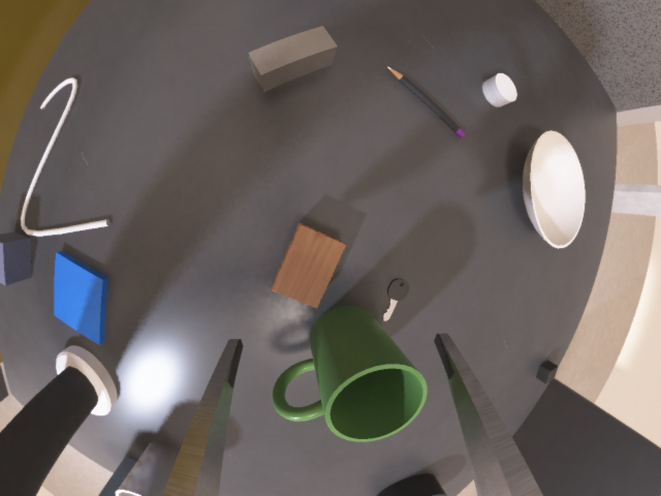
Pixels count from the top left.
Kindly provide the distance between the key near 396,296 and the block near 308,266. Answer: 4 inches
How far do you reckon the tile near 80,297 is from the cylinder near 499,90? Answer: 19 inches
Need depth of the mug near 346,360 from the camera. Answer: 6 inches
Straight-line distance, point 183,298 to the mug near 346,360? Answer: 6 inches
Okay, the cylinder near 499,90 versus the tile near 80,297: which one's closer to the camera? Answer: The tile
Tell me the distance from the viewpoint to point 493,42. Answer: 9 inches
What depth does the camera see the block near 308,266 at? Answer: 8 inches
